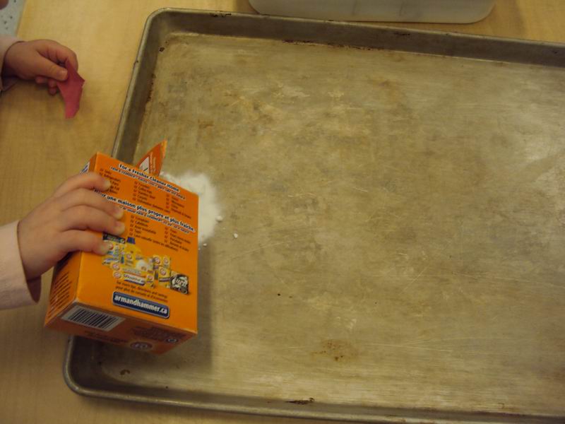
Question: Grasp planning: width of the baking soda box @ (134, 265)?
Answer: It measures about 8.6 centimetres.

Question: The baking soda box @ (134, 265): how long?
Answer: About 13.8 centimetres, I think.

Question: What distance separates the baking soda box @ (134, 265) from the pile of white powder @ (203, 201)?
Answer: 16.1 centimetres or so.

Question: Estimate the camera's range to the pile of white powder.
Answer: Approximately 63.1 centimetres.

